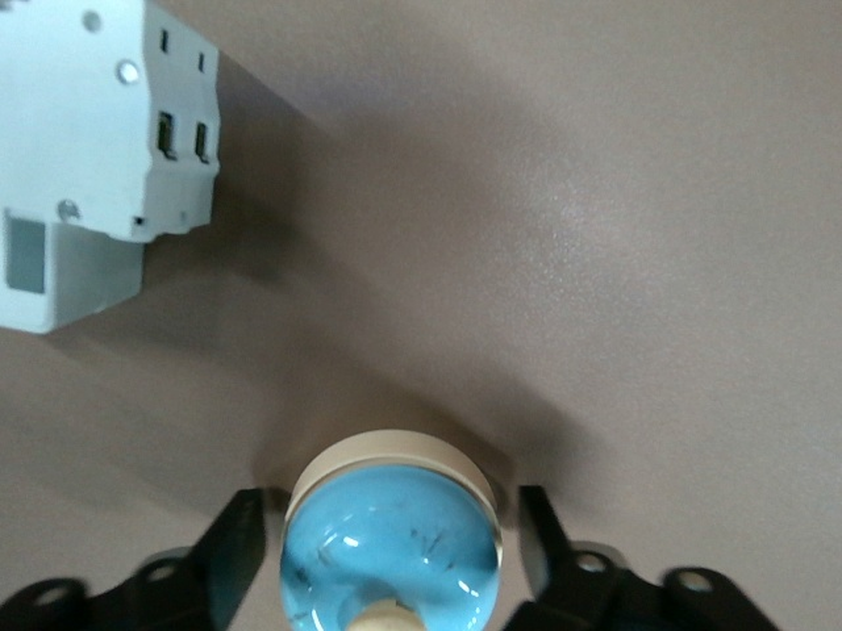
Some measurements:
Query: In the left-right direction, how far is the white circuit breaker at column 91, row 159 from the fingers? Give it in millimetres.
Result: It comes to 52 mm to the left.
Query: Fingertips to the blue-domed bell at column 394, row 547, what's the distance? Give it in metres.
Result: Roughly 0.045 m.
